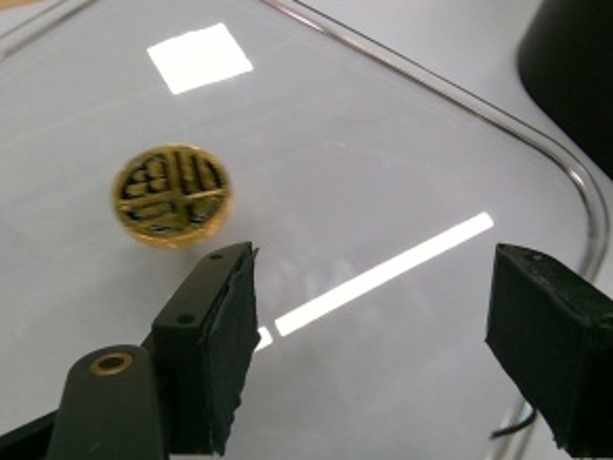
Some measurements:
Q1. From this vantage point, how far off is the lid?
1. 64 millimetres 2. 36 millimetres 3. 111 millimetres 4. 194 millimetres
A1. 4

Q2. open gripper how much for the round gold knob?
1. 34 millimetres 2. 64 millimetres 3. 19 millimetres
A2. 1

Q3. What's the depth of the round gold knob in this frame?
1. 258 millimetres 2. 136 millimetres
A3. 2

